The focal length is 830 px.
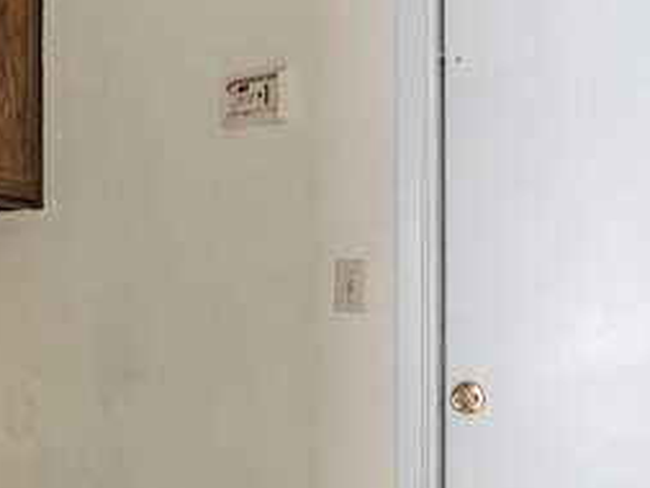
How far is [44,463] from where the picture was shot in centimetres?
213

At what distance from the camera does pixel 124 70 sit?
6.88 ft

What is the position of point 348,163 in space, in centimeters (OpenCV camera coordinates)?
(4, -17, 183)

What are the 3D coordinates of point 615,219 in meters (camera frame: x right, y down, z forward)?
(0.52, -0.04, 1.69)

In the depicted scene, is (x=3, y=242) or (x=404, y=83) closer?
(x=404, y=83)

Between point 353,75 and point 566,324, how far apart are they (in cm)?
66

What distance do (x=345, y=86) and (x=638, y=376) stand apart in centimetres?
81

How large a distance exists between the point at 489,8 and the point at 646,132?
0.39 metres

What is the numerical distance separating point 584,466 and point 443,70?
835 millimetres

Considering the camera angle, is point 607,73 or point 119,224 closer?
point 607,73

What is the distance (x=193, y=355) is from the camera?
1.96 m

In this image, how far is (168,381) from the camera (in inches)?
78.0

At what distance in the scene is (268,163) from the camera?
190 cm

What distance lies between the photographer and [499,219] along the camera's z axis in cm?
177

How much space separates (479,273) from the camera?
178cm

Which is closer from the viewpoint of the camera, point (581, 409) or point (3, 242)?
point (581, 409)

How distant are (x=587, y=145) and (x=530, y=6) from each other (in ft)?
0.97

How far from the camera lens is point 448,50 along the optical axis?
1827 mm

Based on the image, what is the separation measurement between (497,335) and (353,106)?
0.56 meters

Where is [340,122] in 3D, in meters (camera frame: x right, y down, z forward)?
(0.02, -0.26, 1.84)

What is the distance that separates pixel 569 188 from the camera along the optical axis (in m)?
1.73
